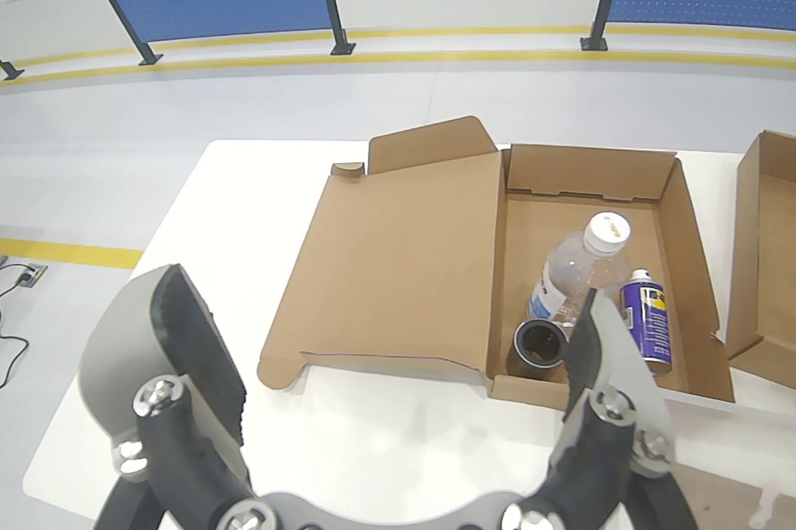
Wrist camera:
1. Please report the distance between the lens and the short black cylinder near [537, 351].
37.8 cm from the camera.
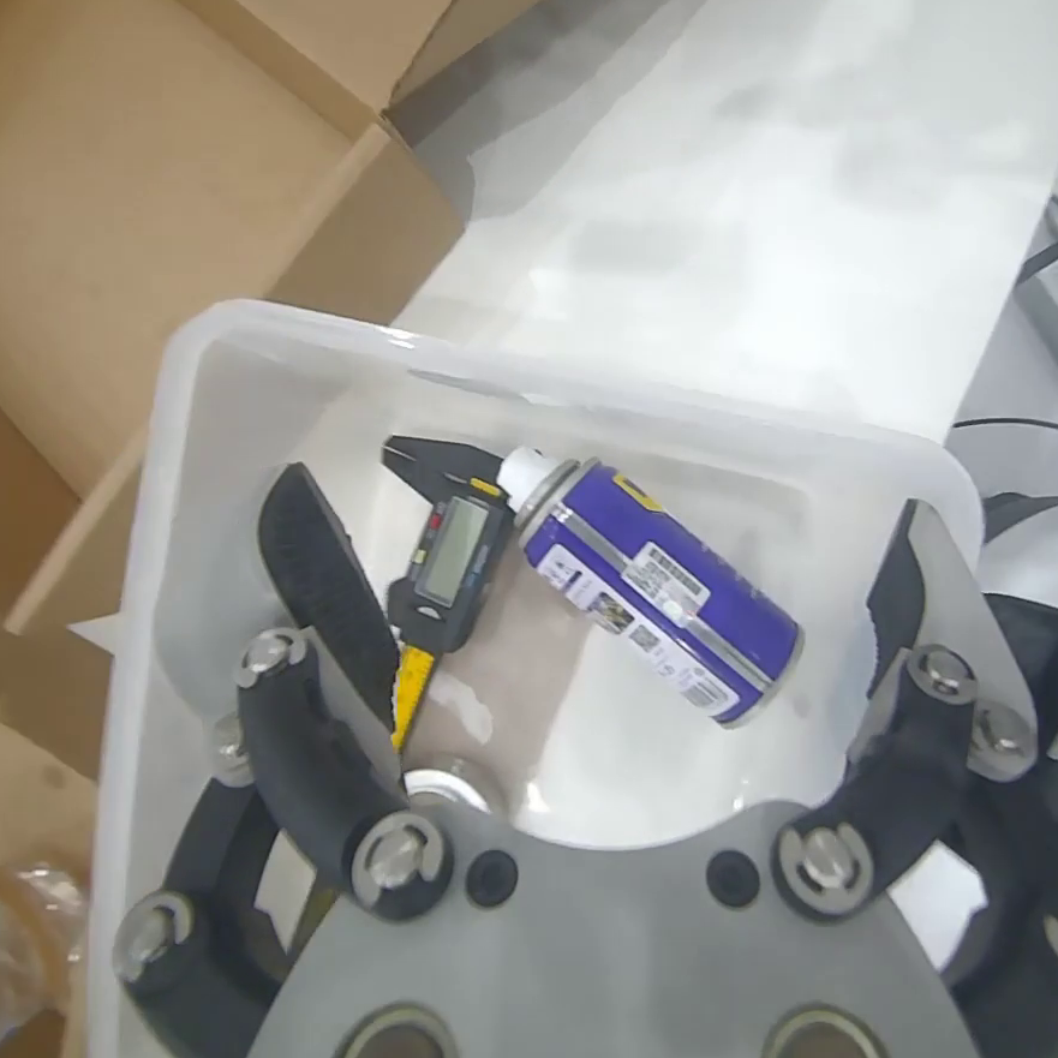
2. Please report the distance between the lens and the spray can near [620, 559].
17.9 cm from the camera.
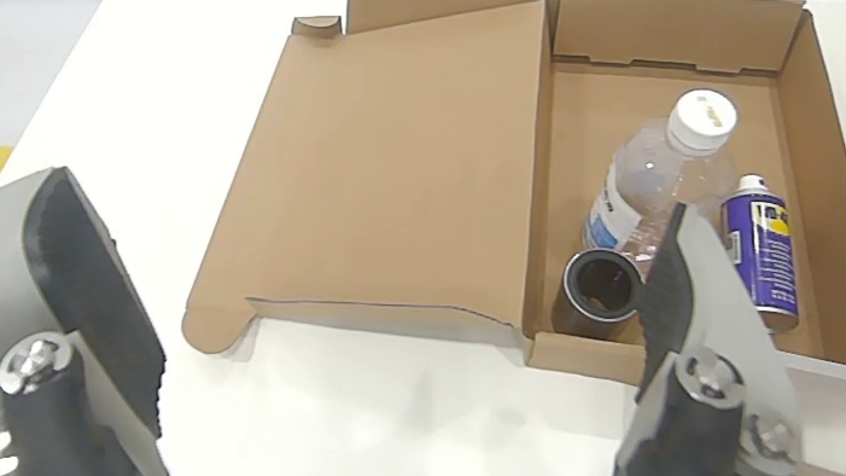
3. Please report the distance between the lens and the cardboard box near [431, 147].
47.2 cm from the camera.
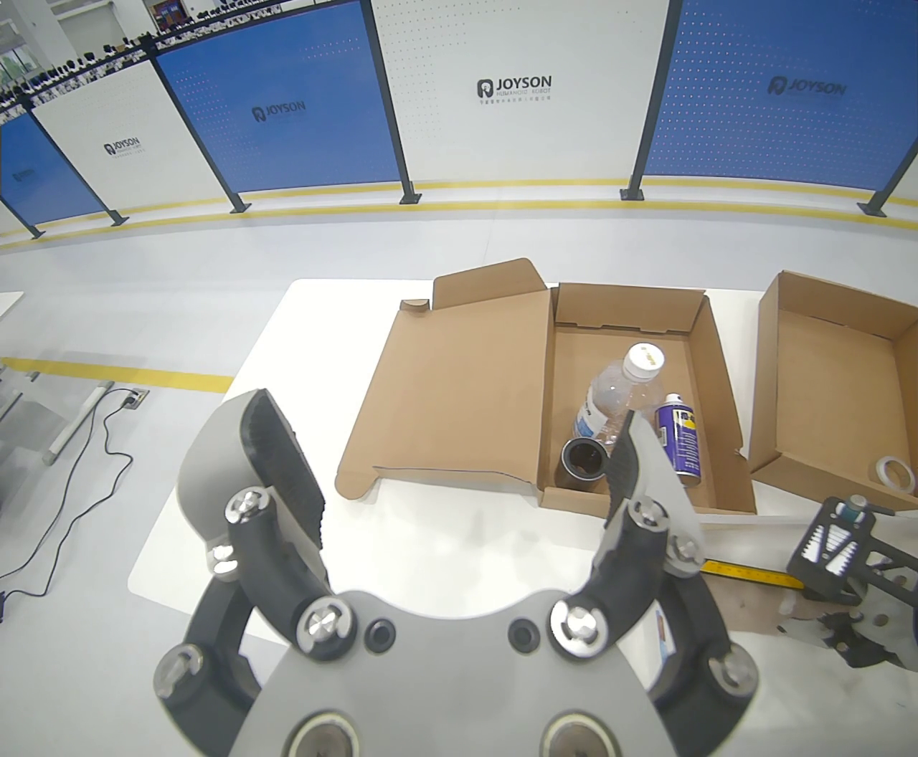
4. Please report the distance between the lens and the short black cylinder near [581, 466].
37.7 cm from the camera.
